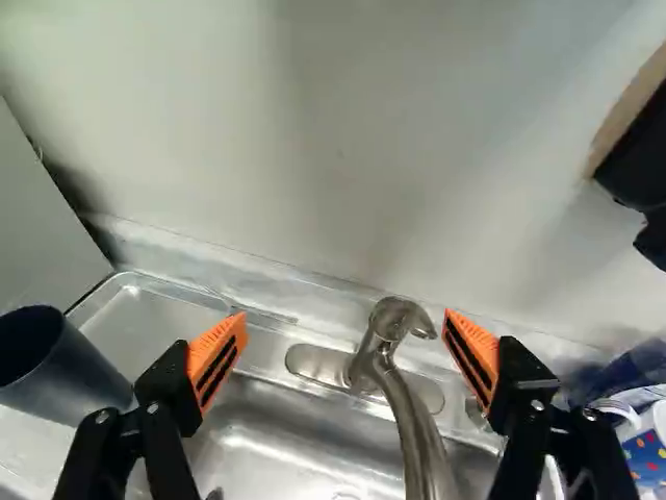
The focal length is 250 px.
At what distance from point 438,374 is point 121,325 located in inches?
21.50

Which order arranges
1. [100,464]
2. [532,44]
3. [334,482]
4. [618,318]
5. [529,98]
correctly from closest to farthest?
[100,464], [532,44], [529,98], [618,318], [334,482]

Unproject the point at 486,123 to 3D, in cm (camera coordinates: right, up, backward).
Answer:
(13.5, 12.7, -23.2)

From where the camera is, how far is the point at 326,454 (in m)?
0.470

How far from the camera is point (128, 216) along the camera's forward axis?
1.447 ft

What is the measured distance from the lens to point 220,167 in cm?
33.2

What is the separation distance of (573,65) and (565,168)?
0.293 ft

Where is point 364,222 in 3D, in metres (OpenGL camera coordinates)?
(0.030, 0.050, -0.338)

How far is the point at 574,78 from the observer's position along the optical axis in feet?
0.642

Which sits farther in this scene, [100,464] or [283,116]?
[283,116]

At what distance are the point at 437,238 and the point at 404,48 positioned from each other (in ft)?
0.674

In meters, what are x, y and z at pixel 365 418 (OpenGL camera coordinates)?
(0.038, -0.255, -0.399)

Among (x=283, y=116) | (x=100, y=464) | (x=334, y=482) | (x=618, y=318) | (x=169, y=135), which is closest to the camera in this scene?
(x=100, y=464)

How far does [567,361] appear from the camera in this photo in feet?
1.289

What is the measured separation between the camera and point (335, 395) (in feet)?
1.262

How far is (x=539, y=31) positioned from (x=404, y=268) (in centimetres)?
27.7

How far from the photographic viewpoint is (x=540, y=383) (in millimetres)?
107

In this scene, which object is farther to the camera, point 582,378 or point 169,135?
point 582,378

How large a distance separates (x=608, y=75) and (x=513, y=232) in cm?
15.9

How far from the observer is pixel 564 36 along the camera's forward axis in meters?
0.181

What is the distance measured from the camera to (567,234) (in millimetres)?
285

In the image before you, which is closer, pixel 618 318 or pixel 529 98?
pixel 529 98

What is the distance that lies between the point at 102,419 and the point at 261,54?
0.970 feet
